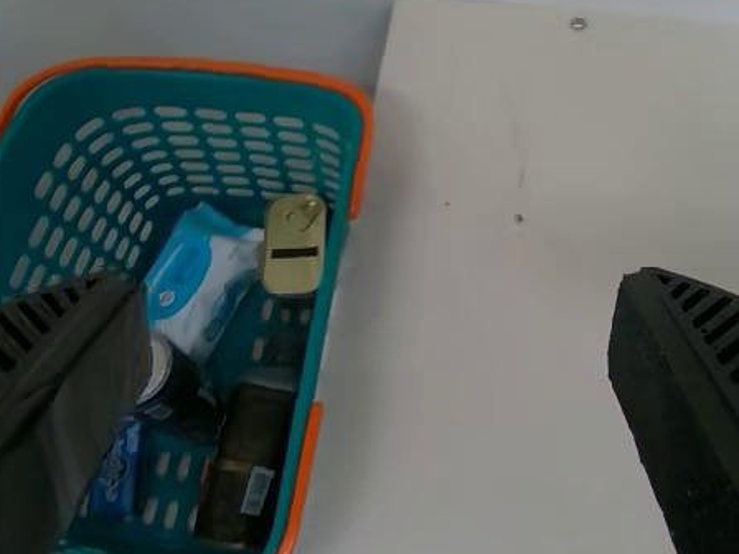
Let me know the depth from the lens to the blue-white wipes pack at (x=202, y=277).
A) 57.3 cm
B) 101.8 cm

A

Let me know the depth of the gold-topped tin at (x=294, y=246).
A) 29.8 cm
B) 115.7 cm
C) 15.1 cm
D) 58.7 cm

D

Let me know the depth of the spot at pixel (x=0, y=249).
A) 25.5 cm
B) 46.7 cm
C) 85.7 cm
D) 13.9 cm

B

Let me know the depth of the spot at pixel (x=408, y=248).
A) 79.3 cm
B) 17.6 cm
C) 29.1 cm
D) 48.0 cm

D

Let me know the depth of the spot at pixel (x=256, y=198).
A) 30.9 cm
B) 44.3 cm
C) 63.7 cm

C

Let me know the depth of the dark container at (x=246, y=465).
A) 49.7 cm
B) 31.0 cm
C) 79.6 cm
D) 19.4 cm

A

